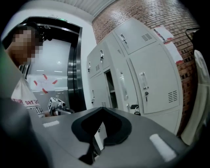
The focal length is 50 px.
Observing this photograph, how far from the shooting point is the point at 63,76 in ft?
2.236

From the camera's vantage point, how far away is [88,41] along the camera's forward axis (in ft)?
3.679

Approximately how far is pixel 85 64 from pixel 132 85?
0.802 meters

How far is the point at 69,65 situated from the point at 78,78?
414 millimetres

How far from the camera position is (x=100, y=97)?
566 mm

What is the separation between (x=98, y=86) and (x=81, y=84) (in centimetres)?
26.8

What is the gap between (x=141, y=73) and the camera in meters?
0.285

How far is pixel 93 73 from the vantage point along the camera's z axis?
2.179ft

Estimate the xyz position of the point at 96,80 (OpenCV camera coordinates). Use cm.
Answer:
(-10.1, -3.5, 61.1)

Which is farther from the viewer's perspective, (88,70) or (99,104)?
(88,70)

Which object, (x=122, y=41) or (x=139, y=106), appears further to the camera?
(x=122, y=41)

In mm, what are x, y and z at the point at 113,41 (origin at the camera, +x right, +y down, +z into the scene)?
(94, -450, 441)

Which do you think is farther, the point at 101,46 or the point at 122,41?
the point at 101,46

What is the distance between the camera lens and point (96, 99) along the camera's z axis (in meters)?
0.612

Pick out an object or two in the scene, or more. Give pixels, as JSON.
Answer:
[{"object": "pale coat", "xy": [200, 98]}, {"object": "open locker door", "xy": [122, 85]}]

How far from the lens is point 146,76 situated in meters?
0.263

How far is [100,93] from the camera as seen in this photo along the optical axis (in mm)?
563

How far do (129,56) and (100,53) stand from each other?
384mm
